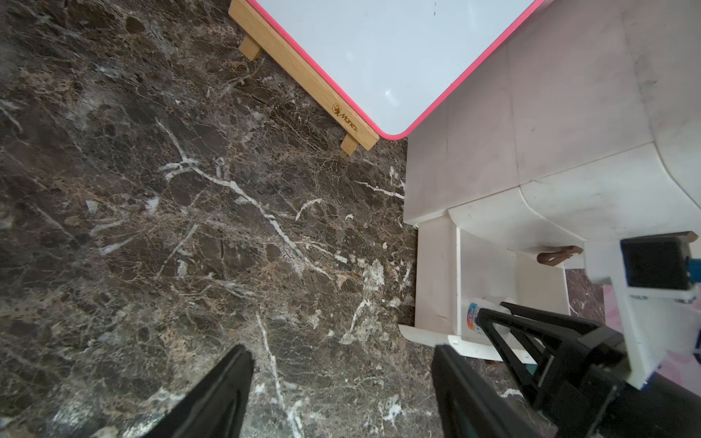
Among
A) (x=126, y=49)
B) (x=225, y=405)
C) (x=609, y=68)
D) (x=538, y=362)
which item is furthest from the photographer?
(x=126, y=49)

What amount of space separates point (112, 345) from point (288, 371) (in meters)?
0.144

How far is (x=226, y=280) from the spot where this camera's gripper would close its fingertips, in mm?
177

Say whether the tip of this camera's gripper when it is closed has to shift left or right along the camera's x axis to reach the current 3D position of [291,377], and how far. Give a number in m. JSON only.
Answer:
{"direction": "left", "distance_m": 0.050}

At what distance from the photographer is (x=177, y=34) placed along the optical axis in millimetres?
261

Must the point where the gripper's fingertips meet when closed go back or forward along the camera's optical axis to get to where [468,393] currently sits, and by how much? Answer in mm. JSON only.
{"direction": "back", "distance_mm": 22}

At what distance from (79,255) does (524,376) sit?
0.368 meters

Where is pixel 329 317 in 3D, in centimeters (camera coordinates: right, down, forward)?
(-1.4, 10.3, 27.3)

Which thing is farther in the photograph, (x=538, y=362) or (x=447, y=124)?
(x=447, y=124)

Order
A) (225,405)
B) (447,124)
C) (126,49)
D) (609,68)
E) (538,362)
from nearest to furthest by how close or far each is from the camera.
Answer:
(225,405) < (609,68) < (538,362) < (126,49) < (447,124)

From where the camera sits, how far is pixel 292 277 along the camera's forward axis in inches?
10.35

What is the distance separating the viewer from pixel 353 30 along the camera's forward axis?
24.1 cm

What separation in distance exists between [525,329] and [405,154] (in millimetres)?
254

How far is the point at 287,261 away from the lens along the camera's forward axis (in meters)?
0.264

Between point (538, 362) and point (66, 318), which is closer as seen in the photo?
point (66, 318)

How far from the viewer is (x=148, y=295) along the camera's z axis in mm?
205

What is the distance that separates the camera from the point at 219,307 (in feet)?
0.743

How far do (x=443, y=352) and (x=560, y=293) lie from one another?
40.7 cm

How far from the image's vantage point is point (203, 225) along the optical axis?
23.5 centimetres

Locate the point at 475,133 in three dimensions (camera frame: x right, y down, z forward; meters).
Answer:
(0.148, -0.089, 0.272)

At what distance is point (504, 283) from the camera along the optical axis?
1.339ft

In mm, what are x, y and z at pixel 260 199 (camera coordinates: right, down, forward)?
(-89, -19, 265)

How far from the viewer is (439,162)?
1.020 feet

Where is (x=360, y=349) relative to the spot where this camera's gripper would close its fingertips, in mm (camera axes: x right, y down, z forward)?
(21, 90, 186)

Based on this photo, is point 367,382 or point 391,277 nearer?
point 367,382

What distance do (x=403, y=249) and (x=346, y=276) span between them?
9.7 centimetres

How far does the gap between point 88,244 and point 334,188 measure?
23.0 cm
